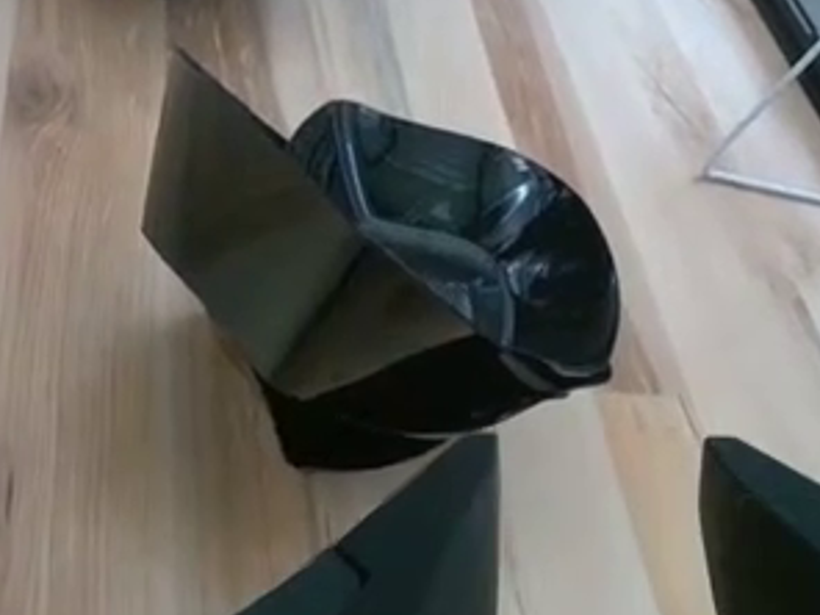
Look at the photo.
**Would you mind estimating how wide the deep plate at (391, 289) is? (Unit: inches) Format: JSON**
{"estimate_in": 4.2}

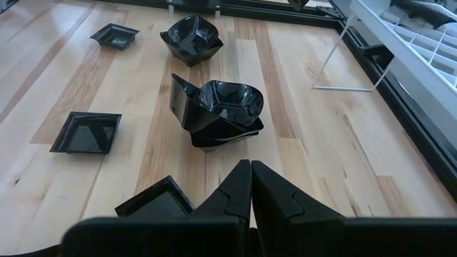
**Would you mind estimating how wide the flat square at (86, 133) is? (Unit: inches) Format: JSON**
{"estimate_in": 2.5}

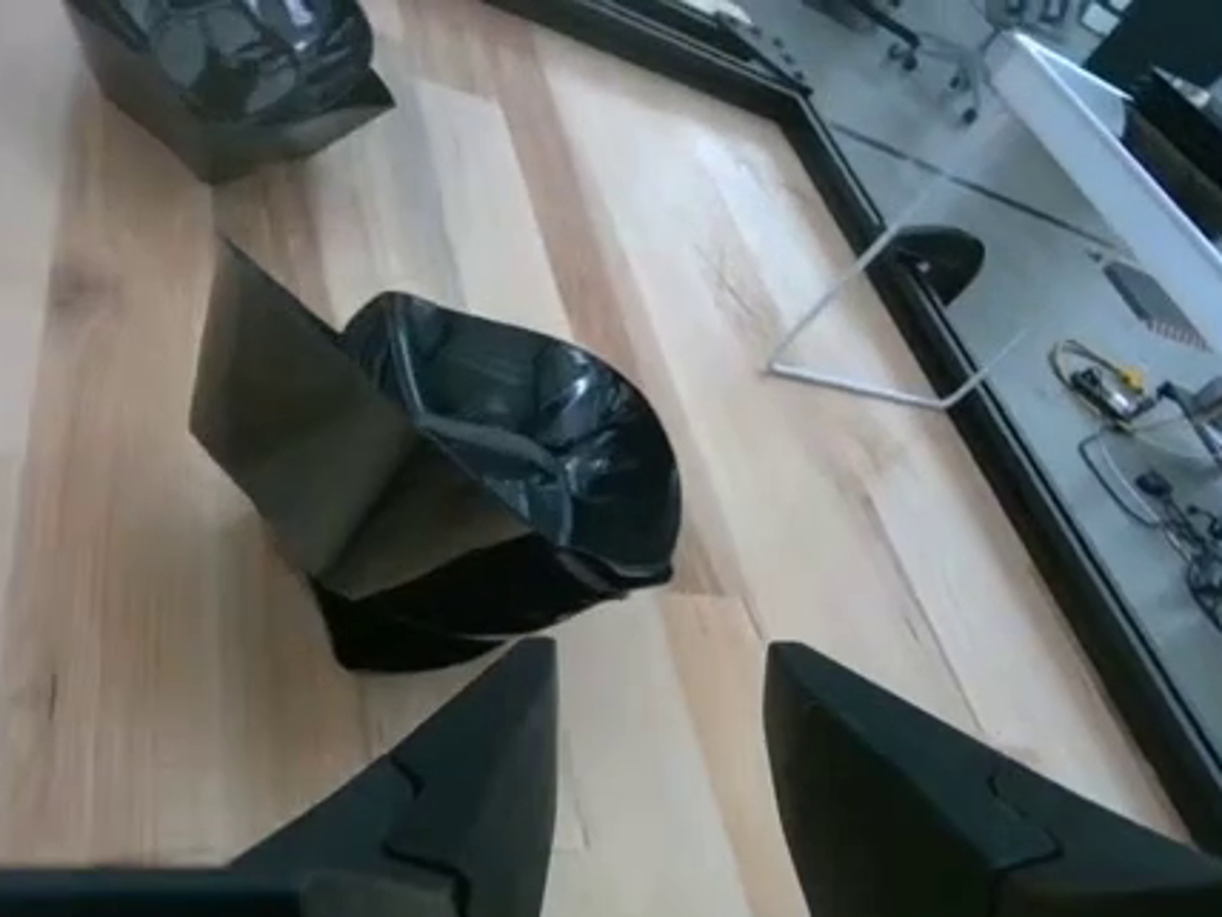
**Would you mind estimating how wide the angular dish at (461, 469) is? (Unit: inches) Format: JSON**
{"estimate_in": 4.2}

